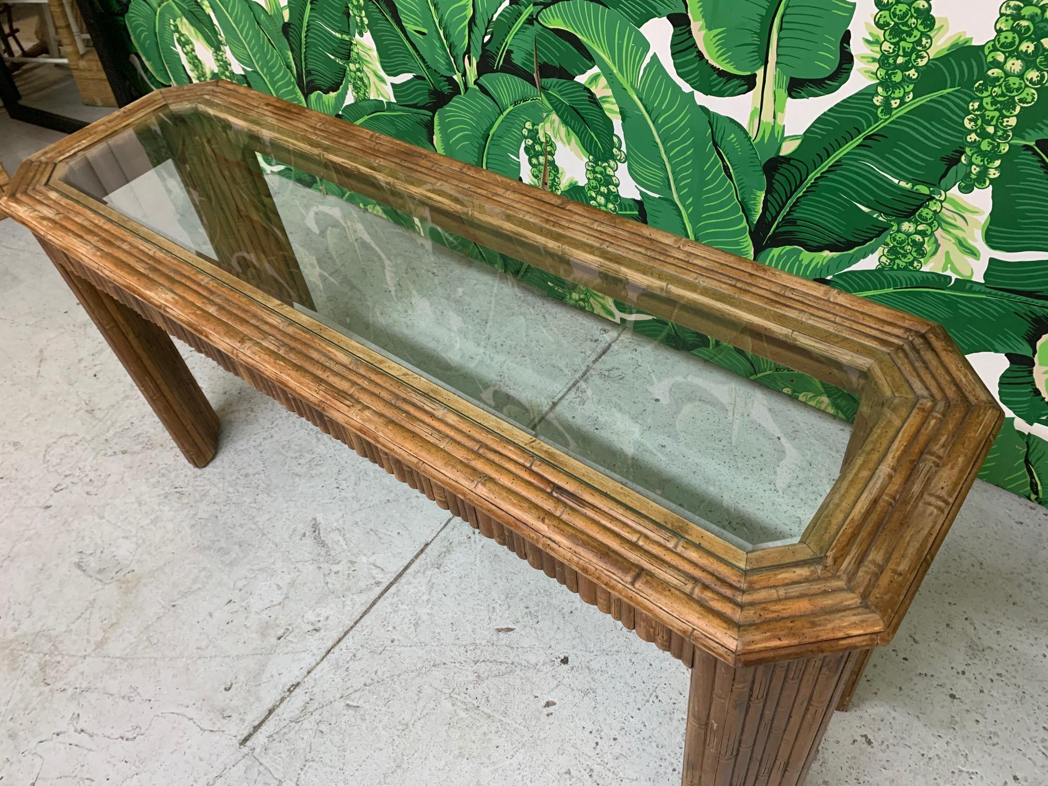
Q: How far away from the viewer does the bamboo table leg at (151, 366) sit? Give it in feet.
A: 6.1
Q: Report the depth value at the beveled glass insert at (495, 325). Give it in feet.
A: 4.9
